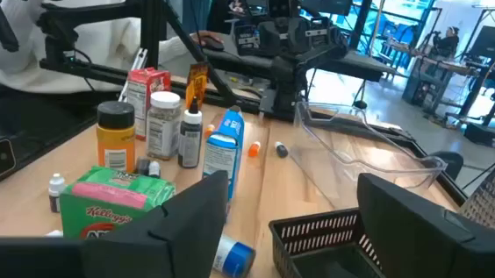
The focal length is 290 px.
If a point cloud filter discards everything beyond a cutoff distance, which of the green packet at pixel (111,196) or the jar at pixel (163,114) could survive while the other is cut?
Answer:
the green packet
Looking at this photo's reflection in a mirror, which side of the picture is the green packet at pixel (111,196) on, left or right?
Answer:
right
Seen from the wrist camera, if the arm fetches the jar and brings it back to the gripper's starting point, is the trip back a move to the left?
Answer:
no
